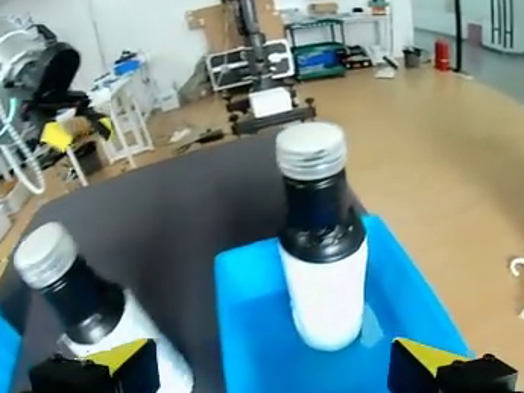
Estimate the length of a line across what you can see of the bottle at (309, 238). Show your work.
Physical size ≈ 5.7 cm
Edge pixels: (279, 243), (363, 230)
Size in pixels = √((363 − 279)² + (243 − 230)²) = 85 px
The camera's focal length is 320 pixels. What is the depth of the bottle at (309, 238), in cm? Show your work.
Distance from the camera = focal length × physical size ÷ size in pixels = 320 × 5.7 ÷ 85 = 21.5 cm
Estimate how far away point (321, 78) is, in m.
3.641
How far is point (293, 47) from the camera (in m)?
3.478
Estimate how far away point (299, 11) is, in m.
3.557
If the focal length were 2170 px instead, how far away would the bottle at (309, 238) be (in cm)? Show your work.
Distance from the camera = focal length × physical size ÷ size in pixels = 2170 × 5.7 ÷ 85 = 145.5 cm
